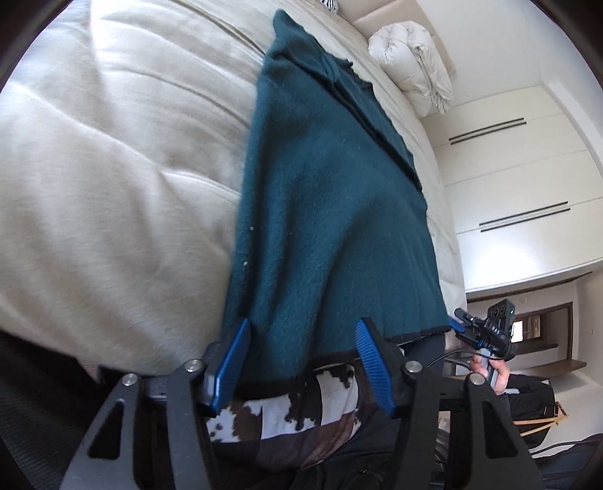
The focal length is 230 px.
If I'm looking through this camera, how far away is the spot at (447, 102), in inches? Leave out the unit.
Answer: 40.1
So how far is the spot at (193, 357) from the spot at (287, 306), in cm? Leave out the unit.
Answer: 6.3
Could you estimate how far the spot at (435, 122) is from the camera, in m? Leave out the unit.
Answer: 1.830
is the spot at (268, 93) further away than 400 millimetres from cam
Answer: No.
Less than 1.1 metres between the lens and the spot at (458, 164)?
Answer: No.
